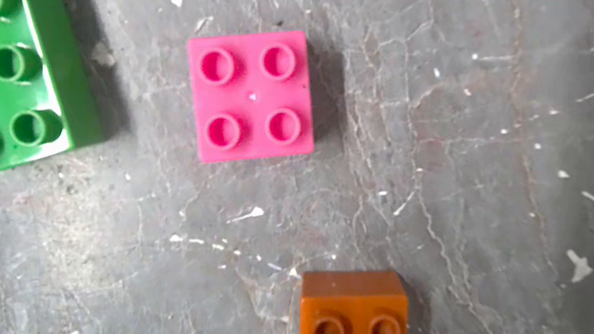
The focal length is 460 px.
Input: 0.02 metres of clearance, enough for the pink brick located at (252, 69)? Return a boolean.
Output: False
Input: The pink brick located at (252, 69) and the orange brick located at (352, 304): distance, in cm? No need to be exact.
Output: Around 7 centimetres.
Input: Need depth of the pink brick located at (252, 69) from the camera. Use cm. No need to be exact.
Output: Close to 13 centimetres.
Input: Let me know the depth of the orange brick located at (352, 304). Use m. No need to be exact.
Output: 0.13 metres.
